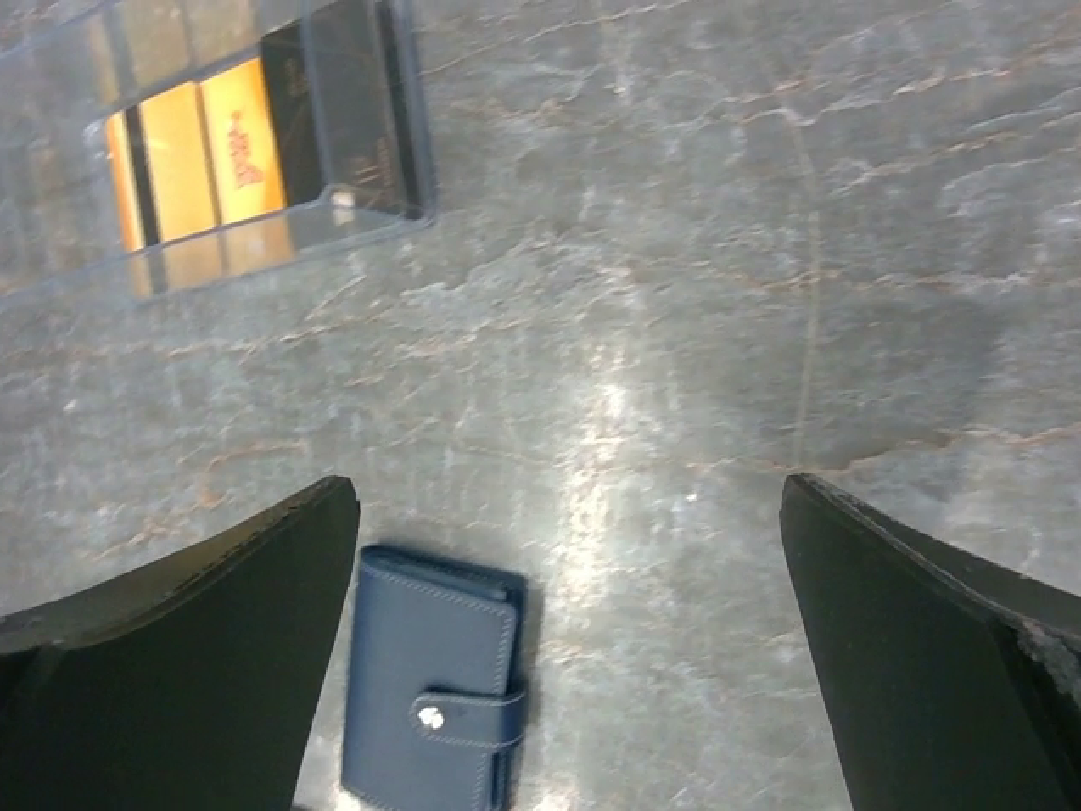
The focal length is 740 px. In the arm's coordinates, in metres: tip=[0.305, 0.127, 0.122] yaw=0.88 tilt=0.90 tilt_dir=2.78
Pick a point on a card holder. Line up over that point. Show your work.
Card holder: at (436, 704)
Going straight down, the gripper lands at: (696, 439)
Error right in the picture: about -0.098 m
Error up in the picture: about -0.107 m
Picture right, in the arm's axes = (cos(yaw), sin(yaw)) = (cos(0.88), sin(0.88)) = (0.637, 0.771)
Picture up, in the arm's axes = (-sin(yaw), cos(yaw)) = (-0.771, 0.637)
Move = error right * picture right + error up * picture up = -0.098 * (0.637, 0.771) + (-0.107) * (-0.771, 0.637) = (0.020, -0.144) m
Target = tip + move = (0.305, 0.127) + (0.020, -0.144) = (0.325, -0.017) m
Length of the move = sqrt(0.020^2 + (-0.144)^2) = 0.145 m
Already lined up (within 0.02 m)? 0.145 >= 0.02, so no
